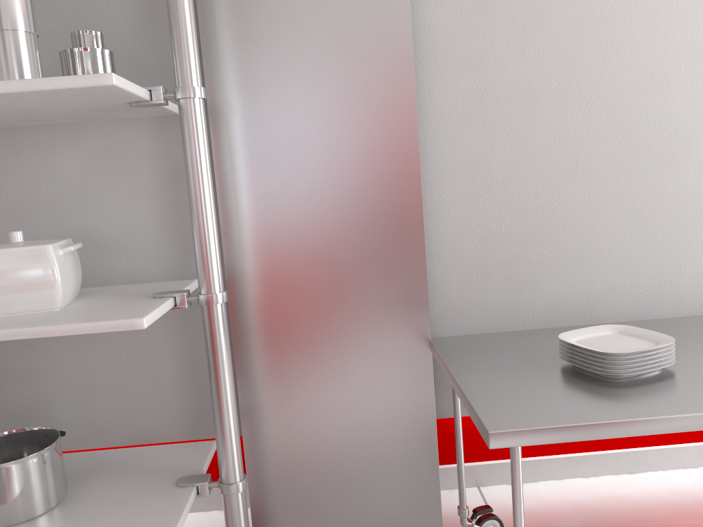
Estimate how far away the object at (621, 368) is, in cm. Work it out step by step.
Endpoints: (574, 366), (674, 362)
Physical size ≈ 24.4 cm
Apparent size = √((674 − 574)² + (366 − 362)²) = 100 px
Focal length ≈ 610 px
Distance = focal length × physical size / apparent size = 610 × 24.4 / 100 = 148.8 cm
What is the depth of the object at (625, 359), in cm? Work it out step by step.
Endpoints: (560, 357), (675, 359)
Physical size ≈ 28.0 cm
Apparent size = √((675 − 560)² + (359 − 357)²) = 115 px
Distance = focal length × physical size / apparent size = 610 × 28.0 / 115 = 148.5 cm
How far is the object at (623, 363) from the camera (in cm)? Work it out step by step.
Endpoints: (560, 357), (674, 354)
Physical size ≈ 27.7 cm
Apparent size = √((674 − 560)² + (357 − 354)²) = 114 px
Distance = focal length × physical size / apparent size = 610 × 27.7 / 114 = 148.2 cm
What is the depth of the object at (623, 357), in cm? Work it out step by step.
Endpoints: (559, 352), (675, 355)
Physical size ≈ 28.2 cm
Apparent size = √((675 − 559)² + (355 − 352)²) = 116 px
Distance = focal length × physical size / apparent size = 610 × 28.2 / 116 = 148.3 cm
